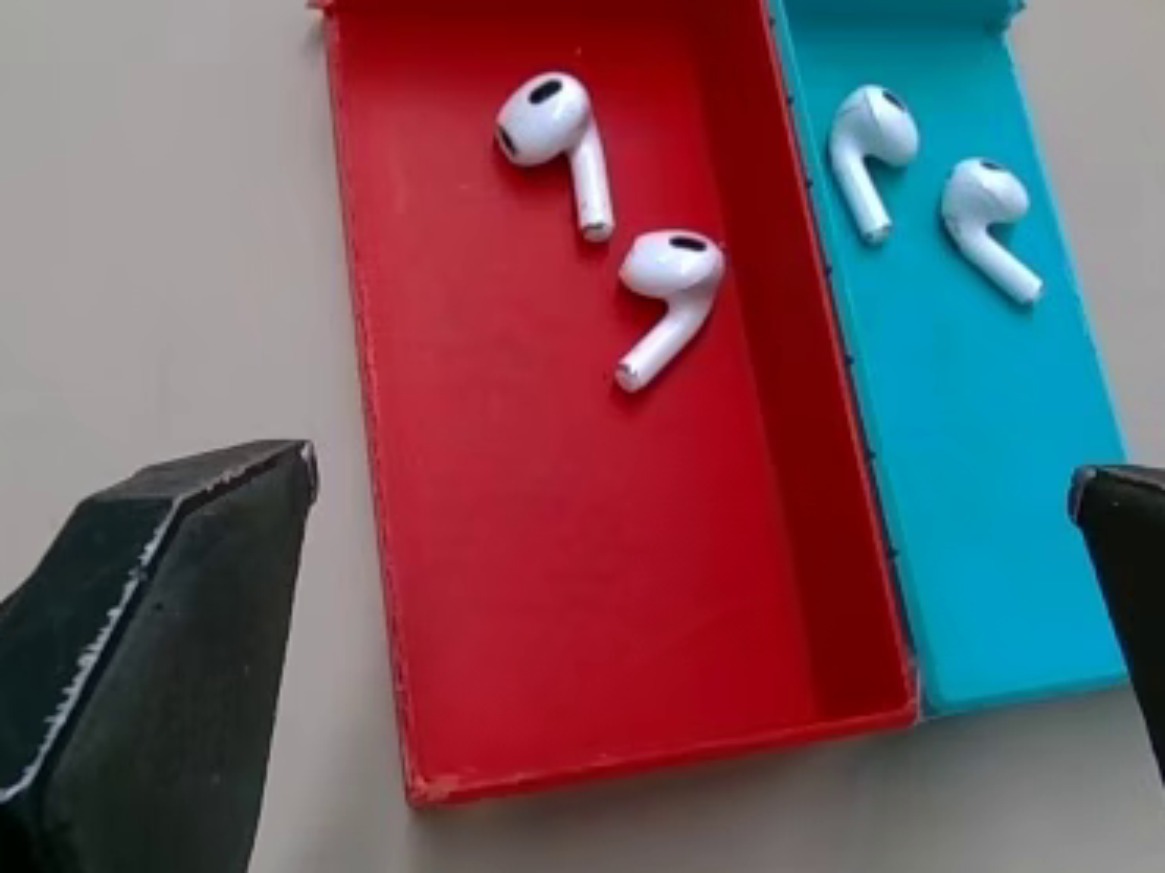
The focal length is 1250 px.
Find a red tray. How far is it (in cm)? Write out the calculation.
Position in the image: (642, 579)
Edges: (359, 348), (824, 294)
Size in pixels = sqrt((824 - 359)^2 + (348 - 294)^2) = 468 px
Actual size ≈ 7.9 cm
Depth = focal length * actual size / size in pixels = 1250 * 7.9 / 468 = 21.1 cm
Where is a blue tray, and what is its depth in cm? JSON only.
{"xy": [984, 400], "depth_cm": 24.1}
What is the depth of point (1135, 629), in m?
0.096
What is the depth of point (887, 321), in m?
0.241
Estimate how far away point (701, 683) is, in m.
0.205
